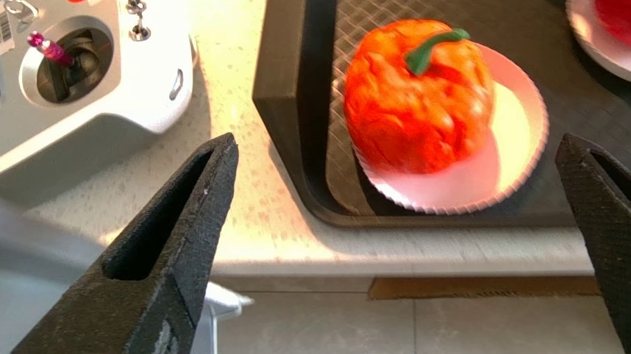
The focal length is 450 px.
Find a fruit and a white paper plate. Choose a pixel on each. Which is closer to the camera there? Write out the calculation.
Fruit: at (418, 116), depth ≈ 19.5 cm
White paper plate: at (458, 191), depth ≈ 22.4 cm
Comparison: 19.5 < 22.4
Closer to the camera: fruit
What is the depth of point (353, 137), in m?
0.222
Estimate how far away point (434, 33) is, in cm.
20.2
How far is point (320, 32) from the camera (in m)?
0.266
